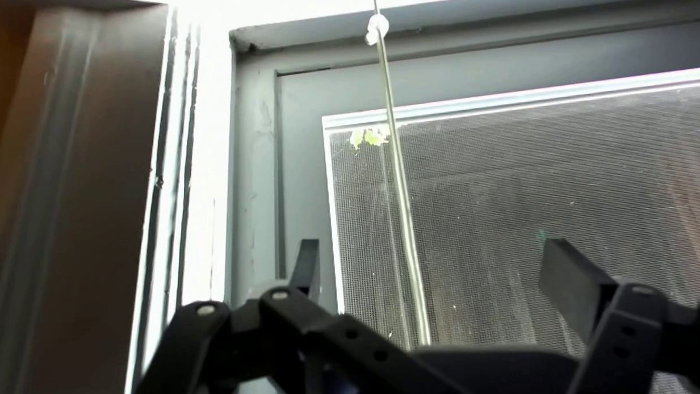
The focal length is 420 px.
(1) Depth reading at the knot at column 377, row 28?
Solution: About 26.9 centimeters
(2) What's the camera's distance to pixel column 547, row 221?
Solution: About 27.4 centimeters
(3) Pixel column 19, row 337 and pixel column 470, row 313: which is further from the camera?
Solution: Pixel column 470, row 313
